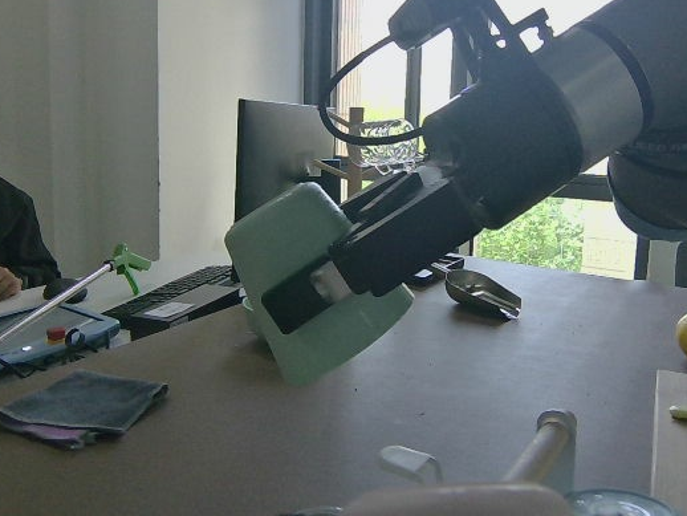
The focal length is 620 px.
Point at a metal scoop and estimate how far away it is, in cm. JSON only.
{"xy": [467, 287], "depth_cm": 109.9}
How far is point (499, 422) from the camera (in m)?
0.67
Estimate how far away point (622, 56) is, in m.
0.31
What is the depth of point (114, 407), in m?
0.64
